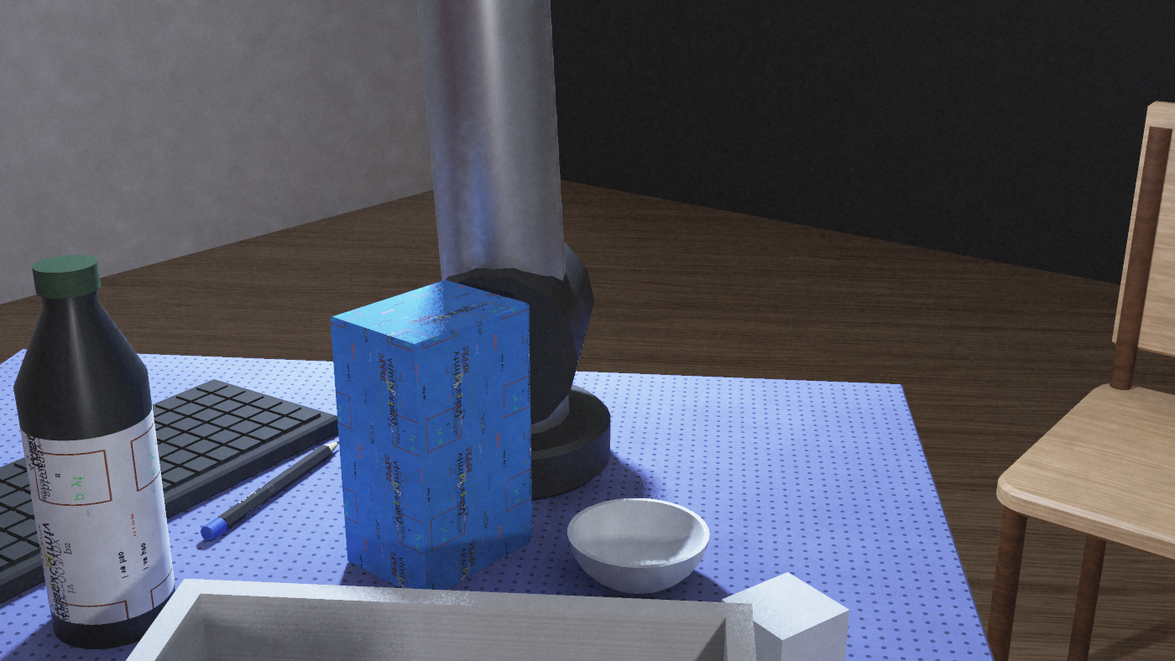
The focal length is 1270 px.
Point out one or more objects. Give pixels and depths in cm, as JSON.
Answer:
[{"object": "pencil", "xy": [266, 492], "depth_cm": 81.2}, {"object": "bowl", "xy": [638, 543], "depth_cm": 75.4}]

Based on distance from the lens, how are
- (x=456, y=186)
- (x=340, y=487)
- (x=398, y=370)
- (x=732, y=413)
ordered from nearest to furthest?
1. (x=398, y=370)
2. (x=456, y=186)
3. (x=340, y=487)
4. (x=732, y=413)

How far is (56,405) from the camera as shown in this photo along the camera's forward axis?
61.6 cm

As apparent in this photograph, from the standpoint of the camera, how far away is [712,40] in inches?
169.32

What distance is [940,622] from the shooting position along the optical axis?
68.8 cm

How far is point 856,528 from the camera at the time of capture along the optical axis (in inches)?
30.96

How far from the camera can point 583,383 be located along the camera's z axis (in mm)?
1004

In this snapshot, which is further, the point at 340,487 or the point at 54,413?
the point at 340,487

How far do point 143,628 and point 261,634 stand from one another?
0.412 feet

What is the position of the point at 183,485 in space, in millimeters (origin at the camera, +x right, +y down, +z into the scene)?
(-256, 98, 808)

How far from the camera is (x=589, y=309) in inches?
34.02

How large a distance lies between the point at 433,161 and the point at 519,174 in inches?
2.36

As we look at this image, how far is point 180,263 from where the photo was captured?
3.849 metres

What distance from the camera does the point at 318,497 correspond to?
0.823 m

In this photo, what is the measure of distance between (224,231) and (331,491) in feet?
11.061

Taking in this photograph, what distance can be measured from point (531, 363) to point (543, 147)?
134mm

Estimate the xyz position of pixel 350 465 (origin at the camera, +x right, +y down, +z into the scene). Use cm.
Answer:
(-13.4, 7.7, 71.9)

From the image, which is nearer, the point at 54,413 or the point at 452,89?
the point at 54,413
